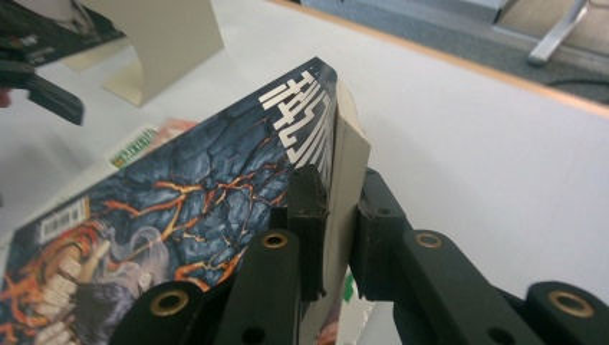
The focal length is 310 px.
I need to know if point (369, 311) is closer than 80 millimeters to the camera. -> no
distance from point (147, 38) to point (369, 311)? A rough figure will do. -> 324 millimeters
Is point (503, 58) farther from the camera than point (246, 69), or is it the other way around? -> point (503, 58)
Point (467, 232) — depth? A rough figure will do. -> 223 millimeters
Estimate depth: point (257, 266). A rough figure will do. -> 63 millimeters
